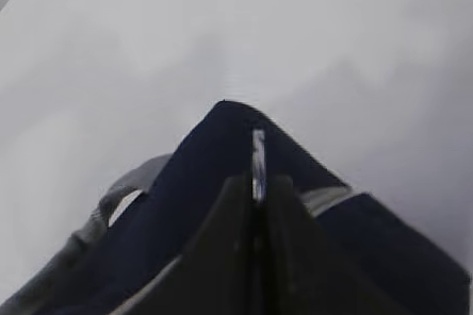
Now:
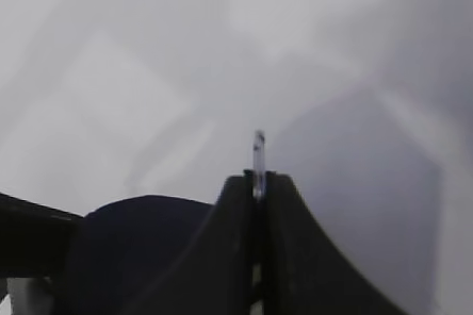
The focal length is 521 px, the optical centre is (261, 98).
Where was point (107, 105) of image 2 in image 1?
[156, 95]
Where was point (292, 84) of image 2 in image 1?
[333, 111]
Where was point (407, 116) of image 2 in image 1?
[433, 157]
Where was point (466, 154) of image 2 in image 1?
out of view
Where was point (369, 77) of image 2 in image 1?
[404, 118]
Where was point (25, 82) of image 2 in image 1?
[80, 60]
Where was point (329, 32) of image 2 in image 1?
[375, 73]
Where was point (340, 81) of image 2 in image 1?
[378, 116]
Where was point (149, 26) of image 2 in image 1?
[209, 35]
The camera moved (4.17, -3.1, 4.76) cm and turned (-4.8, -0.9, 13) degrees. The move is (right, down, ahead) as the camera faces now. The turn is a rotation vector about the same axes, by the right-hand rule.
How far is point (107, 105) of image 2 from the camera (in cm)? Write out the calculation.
In image 1: (156, 95)
Lens distortion: small
With the camera's turn undone = (156, 95) rotated by (4.8, 0.9, -13) degrees = (161, 74)
Shift in x = 161 − 107 = 54 px
Pixels from centre = 161 − 261 = -100 px
Depth = (focal length × move right − pixels from centre × move ahead) ÷ shift = (521 × 4.17 − (-100) × 4.76) ÷ 54 = (2172.57 − (-476)) ÷ 54 = 2648.57 ÷ 54 = 49.0 cm
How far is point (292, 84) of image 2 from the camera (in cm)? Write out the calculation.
In image 1: (333, 111)
Lens distortion: small
With the camera's turn undone = (333, 111) rotated by (4.8, 0.9, -13) degrees = (338, 50)
Shift in x = 338 − 292 = 46 px
Pixels from centre = 338 − 261 = 77 px
Depth = (focal length × move right − pixels from centre × move ahead) ÷ shift = (521 × 4.17 − 77 × 4.76) ÷ 46 = (2172.57 − 366.52) ÷ 46 = 1806.05 ÷ 46 = 39.3 cm
